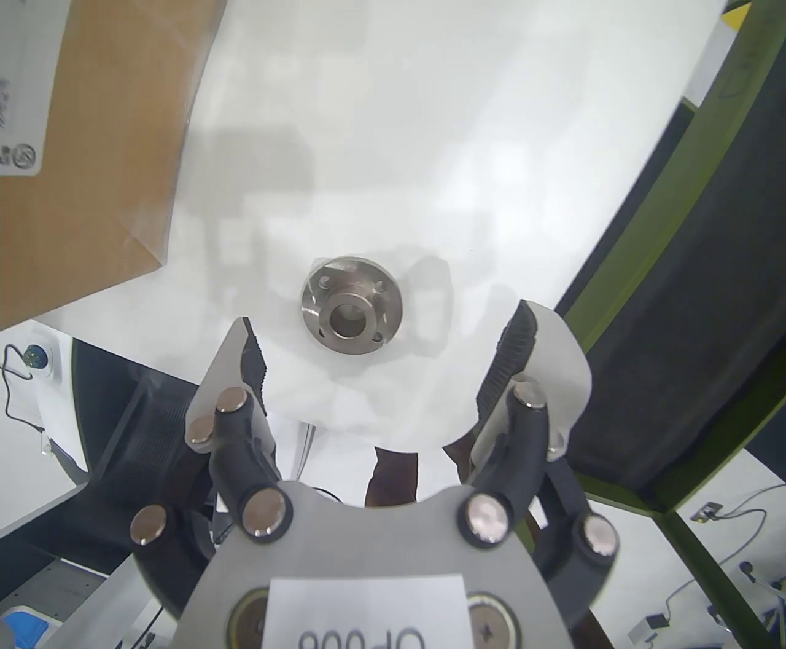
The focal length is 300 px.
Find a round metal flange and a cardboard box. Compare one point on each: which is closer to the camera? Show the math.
Round metal flange: at (350, 300), depth ≈ 15.1 cm
Cardboard box: at (83, 226), depth ≈ 10.9 cm
Compare the depths: 10.9 < 15.1
Closer: cardboard box
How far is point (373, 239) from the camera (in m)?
0.156
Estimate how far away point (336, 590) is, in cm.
4.8
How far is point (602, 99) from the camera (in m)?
0.123
